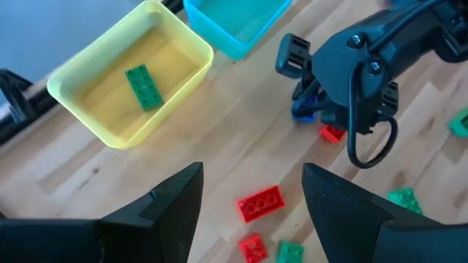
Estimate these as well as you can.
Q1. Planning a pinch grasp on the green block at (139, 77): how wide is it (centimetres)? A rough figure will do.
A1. Just about 3 centimetres.

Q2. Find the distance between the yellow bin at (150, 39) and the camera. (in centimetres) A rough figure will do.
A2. The depth is 38 centimetres.

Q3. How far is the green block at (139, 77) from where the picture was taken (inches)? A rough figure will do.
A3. Roughly 14 inches.

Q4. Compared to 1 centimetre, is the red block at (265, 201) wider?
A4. Yes.

